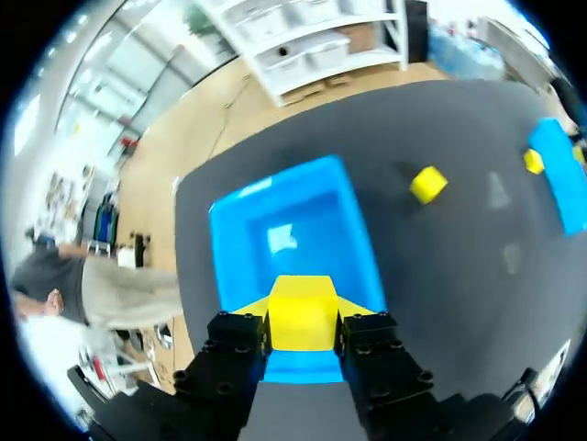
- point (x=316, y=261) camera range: 24.6 centimeters
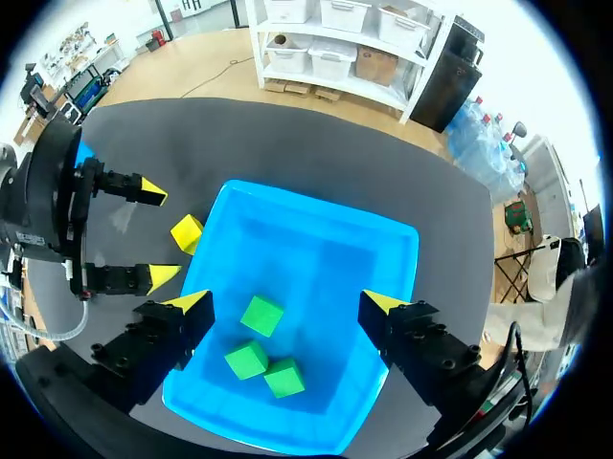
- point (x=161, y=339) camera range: 5.1 centimeters
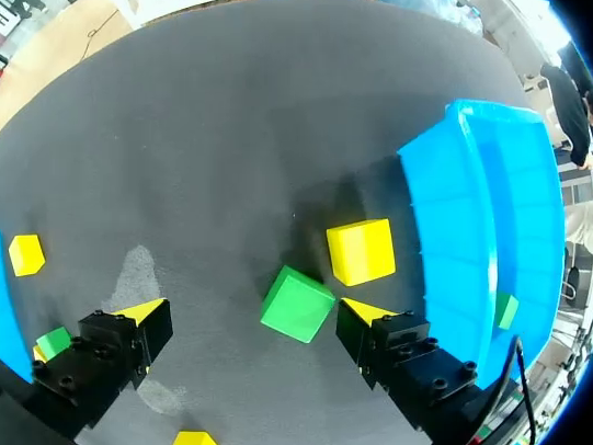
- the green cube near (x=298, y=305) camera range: 10.9 centimeters
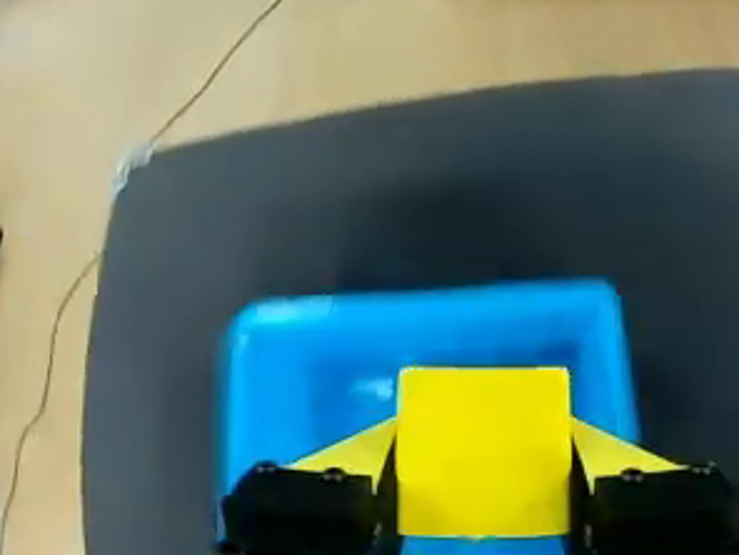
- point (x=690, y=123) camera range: 27.3 centimeters
